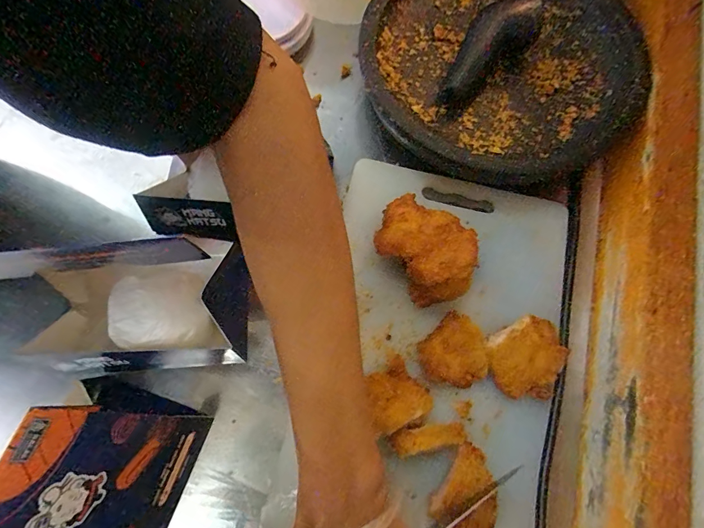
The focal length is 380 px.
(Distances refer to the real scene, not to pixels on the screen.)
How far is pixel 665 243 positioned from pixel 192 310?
40.3cm

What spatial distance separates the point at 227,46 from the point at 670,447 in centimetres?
36.7

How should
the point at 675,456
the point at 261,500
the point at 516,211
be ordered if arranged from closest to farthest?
the point at 675,456 < the point at 261,500 < the point at 516,211

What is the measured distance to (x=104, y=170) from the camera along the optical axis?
531 mm

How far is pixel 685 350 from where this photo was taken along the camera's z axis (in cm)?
26.3

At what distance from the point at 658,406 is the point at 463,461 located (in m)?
0.15

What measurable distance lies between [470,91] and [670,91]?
0.18 metres

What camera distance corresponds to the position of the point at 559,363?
0.33m

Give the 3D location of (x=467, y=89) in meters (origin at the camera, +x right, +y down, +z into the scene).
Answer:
(0.126, -0.191, 0.412)

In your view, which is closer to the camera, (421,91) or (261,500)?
(261,500)

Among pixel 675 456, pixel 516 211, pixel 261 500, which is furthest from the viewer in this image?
pixel 516 211

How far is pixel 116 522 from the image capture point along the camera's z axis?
26.0cm

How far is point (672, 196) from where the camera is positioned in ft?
1.04

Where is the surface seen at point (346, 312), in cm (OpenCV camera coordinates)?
(-0.3, 3.0, 23.1)

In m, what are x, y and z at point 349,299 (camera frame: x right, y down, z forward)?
(-0.001, 0.022, 0.232)

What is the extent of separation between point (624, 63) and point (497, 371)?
35.0cm

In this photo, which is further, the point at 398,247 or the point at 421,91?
the point at 421,91

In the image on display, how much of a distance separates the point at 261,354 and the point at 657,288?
1.128ft

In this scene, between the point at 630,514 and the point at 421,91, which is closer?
the point at 630,514

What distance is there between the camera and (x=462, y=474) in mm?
302

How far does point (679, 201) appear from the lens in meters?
0.31

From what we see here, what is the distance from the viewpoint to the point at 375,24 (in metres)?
0.40

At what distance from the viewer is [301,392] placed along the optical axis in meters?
0.22
